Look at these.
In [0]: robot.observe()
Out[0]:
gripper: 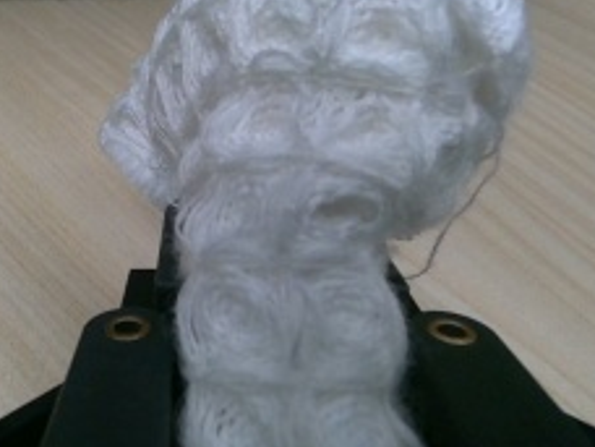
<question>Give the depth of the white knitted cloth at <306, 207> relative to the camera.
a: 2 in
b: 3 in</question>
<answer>b</answer>
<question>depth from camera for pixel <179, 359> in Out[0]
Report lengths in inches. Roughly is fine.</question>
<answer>3 in</answer>
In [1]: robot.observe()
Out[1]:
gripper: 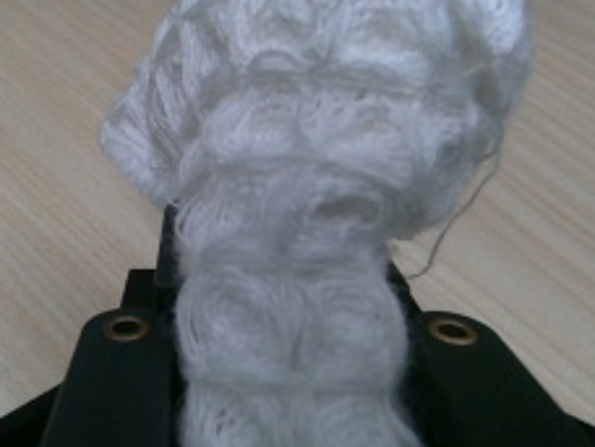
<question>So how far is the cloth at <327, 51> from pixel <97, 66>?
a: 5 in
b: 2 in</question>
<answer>a</answer>
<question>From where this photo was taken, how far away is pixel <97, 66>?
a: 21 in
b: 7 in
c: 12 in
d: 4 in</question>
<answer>b</answer>
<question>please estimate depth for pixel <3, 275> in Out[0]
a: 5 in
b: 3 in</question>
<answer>a</answer>
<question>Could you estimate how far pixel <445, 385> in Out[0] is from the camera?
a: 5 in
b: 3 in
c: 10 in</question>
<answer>b</answer>
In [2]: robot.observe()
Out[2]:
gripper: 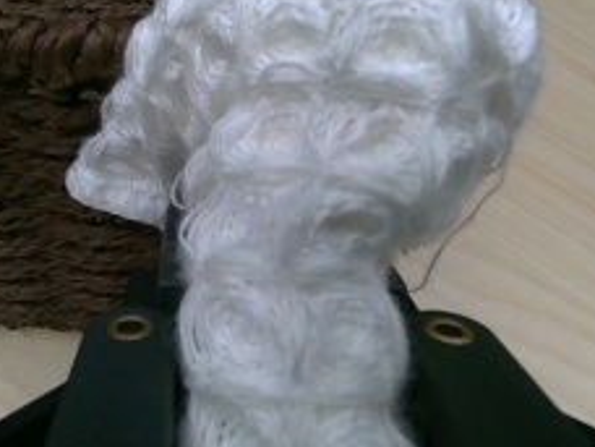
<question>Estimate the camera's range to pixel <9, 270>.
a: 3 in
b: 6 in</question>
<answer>b</answer>
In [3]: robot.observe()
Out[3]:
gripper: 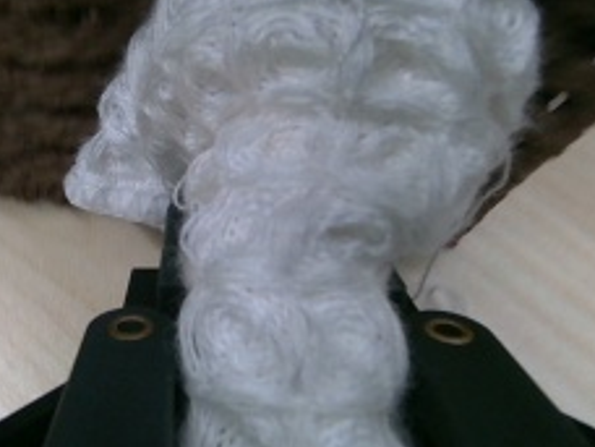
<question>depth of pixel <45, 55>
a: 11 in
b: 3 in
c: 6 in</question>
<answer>b</answer>
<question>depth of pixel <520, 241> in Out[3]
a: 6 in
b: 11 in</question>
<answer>a</answer>
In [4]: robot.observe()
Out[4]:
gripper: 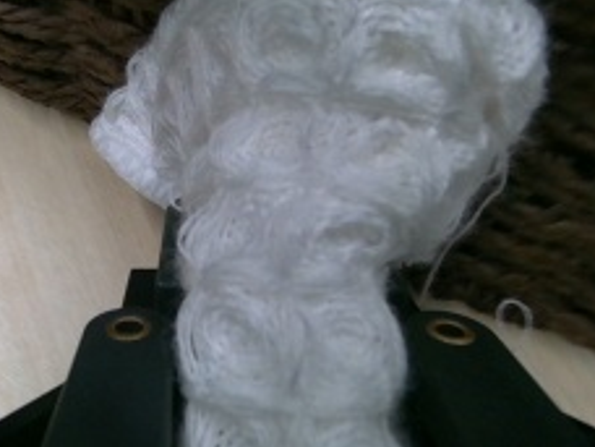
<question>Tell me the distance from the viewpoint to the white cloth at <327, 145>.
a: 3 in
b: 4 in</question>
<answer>a</answer>
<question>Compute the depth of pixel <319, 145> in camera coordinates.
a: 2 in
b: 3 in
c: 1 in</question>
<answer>b</answer>
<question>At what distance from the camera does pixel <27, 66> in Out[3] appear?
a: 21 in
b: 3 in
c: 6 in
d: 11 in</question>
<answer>b</answer>
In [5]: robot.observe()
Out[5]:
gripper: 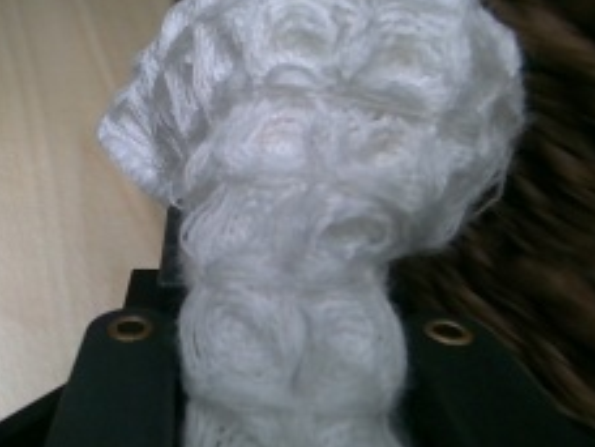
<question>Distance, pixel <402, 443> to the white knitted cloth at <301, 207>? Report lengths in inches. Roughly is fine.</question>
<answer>1 in</answer>
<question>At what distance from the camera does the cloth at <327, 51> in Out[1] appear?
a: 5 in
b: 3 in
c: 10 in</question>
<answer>b</answer>
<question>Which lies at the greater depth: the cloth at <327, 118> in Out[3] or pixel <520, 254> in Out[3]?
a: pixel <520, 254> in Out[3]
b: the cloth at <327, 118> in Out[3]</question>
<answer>a</answer>
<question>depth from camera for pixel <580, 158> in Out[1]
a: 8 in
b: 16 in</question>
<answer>a</answer>
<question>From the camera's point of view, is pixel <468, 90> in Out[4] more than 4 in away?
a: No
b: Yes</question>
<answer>a</answer>
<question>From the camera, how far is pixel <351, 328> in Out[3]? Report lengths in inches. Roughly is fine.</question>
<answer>3 in</answer>
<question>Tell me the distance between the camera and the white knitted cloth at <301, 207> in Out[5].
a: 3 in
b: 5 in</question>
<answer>a</answer>
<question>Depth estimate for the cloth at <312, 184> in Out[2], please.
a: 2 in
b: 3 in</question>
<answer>b</answer>
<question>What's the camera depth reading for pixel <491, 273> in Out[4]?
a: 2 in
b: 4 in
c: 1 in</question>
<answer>b</answer>
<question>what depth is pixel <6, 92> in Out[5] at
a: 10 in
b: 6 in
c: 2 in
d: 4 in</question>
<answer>b</answer>
